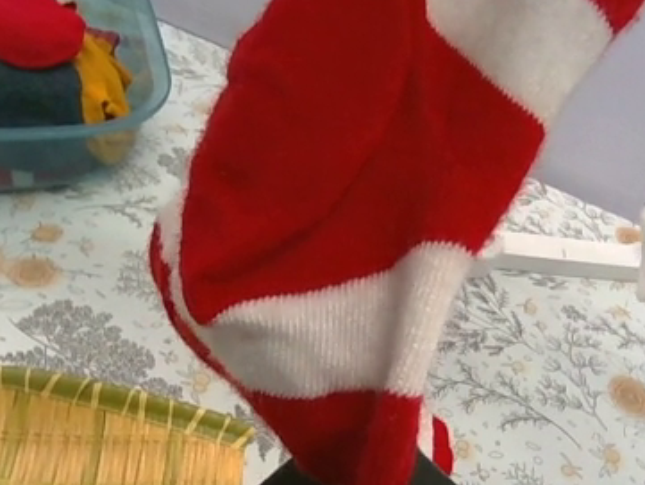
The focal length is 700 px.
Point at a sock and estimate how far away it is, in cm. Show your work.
Pixel: (401, 76)
Edges: (239, 43), (512, 198)
Apparent size = sqrt((512 - 239)^2 + (198 - 43)^2) = 314 px
True size: about 3.9 cm
Distance = focal length * true size / apparent size = 700 * 3.9 / 314 = 8.7 cm
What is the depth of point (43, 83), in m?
0.49
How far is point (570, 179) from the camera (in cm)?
71.1
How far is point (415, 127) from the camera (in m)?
0.08
